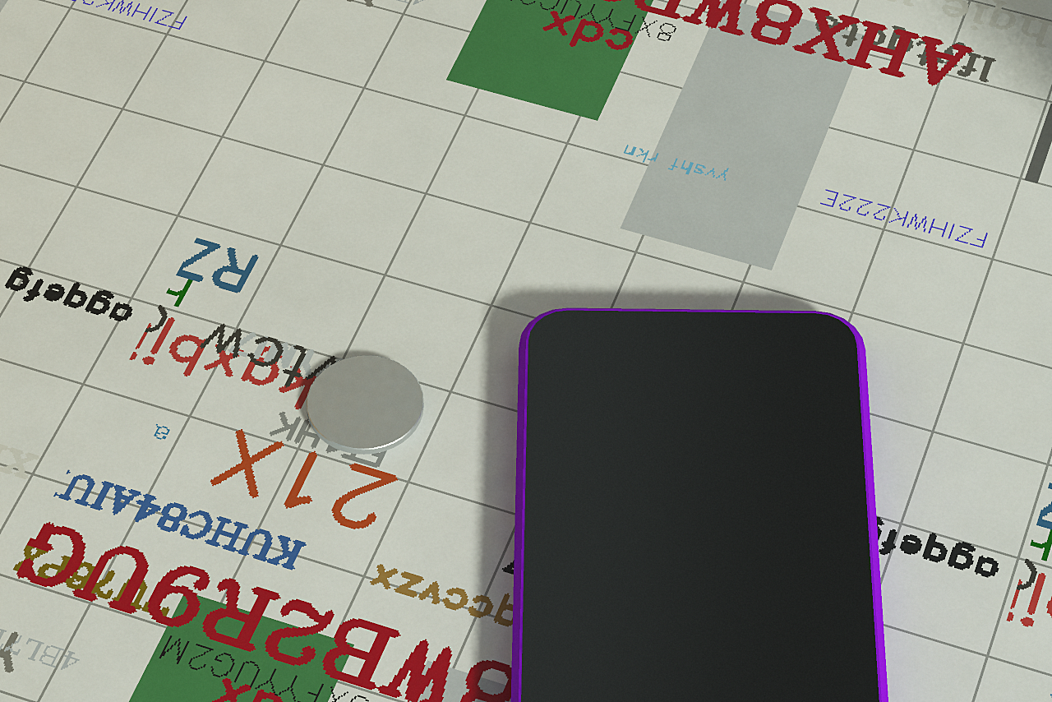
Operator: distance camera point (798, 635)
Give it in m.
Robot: 0.589 metres
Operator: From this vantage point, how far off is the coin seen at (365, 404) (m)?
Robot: 0.630 metres
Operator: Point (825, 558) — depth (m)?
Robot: 0.600 metres
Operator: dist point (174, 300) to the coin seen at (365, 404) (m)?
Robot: 0.052 metres
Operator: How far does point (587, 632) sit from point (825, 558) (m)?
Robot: 0.051 metres
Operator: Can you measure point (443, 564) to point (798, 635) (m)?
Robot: 0.074 metres
